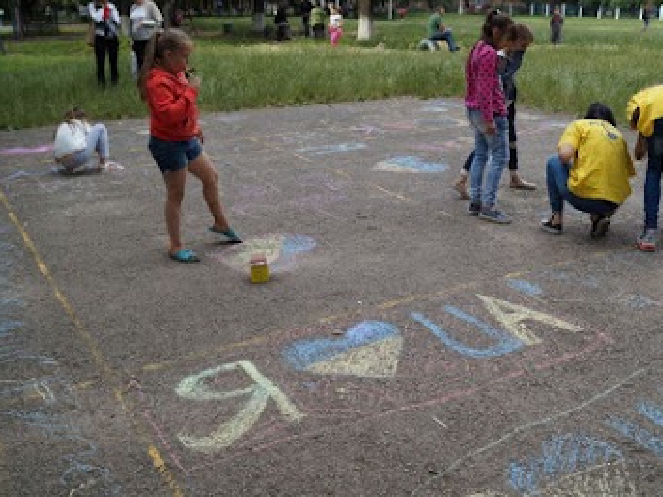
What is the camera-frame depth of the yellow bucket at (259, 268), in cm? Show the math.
Edges: (259, 253), (259, 284)
Real span parallel to the image plane ≈ 18.2 cm
Apparent span = 284 - 253 = 31 px
Focal length ≈ 730 px
Distance = focal length · real span / apparent span = 730 · 18.2 / 31 = 428.6 cm
